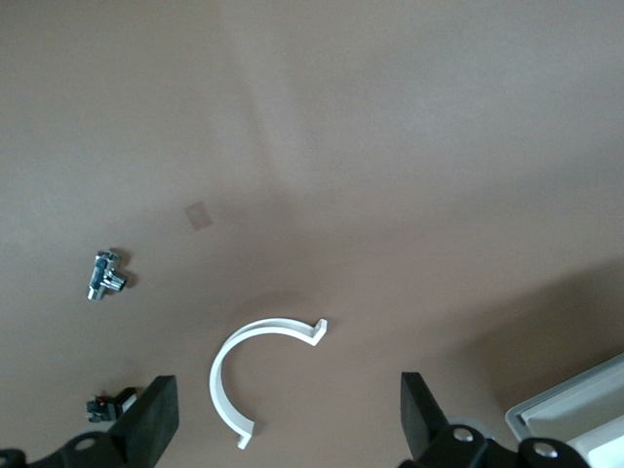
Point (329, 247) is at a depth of 44 centimetres.
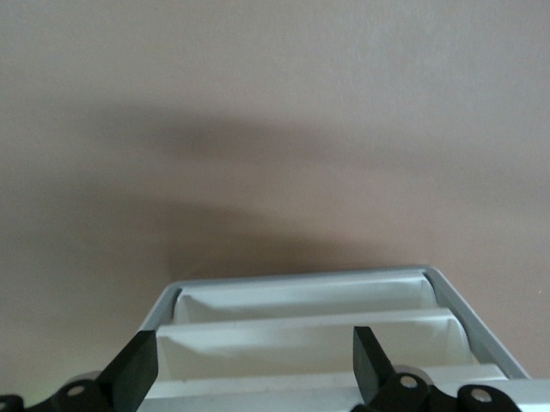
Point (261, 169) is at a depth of 32 centimetres.
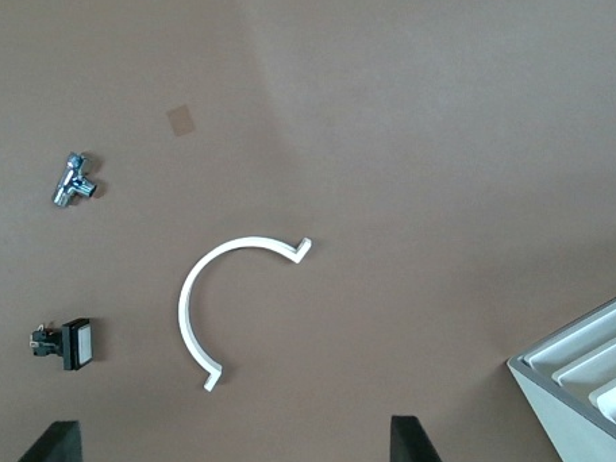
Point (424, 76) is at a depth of 59 centimetres.
